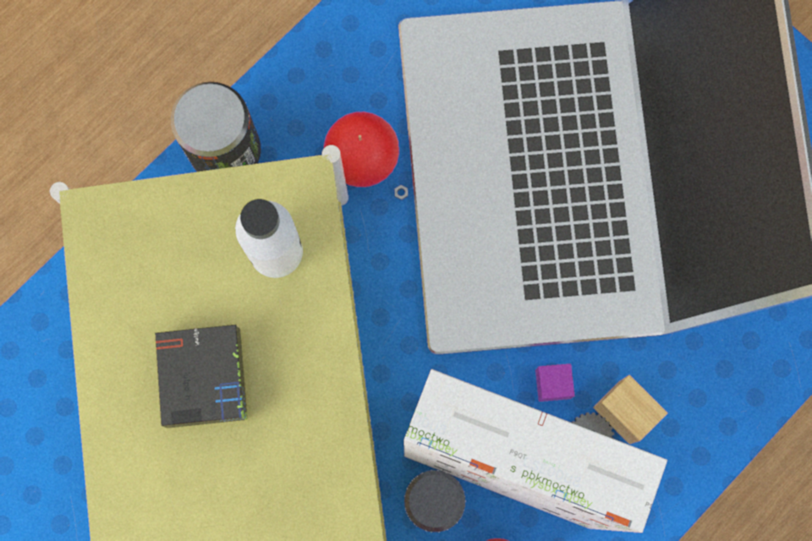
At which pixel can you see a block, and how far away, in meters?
(630, 410), 1.176 meters

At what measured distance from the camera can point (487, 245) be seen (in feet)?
4.11

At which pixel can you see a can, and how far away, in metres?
[435, 501], 1.083 metres

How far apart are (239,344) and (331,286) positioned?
94 mm

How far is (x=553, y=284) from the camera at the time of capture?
124.3 cm

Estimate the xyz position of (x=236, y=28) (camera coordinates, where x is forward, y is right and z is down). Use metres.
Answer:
(2.272, -0.309, -0.441)

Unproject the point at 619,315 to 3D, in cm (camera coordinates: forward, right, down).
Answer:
(123.8, 21.2, 4.5)

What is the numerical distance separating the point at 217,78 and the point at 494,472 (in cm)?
145.9

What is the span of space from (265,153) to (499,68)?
257 millimetres

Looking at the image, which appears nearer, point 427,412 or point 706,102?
point 427,412

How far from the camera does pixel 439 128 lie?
1275 millimetres

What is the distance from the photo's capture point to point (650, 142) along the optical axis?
1257 millimetres

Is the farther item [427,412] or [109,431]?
[109,431]

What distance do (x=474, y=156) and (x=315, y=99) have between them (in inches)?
6.95

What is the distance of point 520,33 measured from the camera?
129.5cm

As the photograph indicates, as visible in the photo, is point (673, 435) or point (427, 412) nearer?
point (427, 412)

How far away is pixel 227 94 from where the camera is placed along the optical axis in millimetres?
1180

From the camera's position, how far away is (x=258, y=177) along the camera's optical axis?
1115 mm

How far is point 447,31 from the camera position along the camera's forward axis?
1295 mm
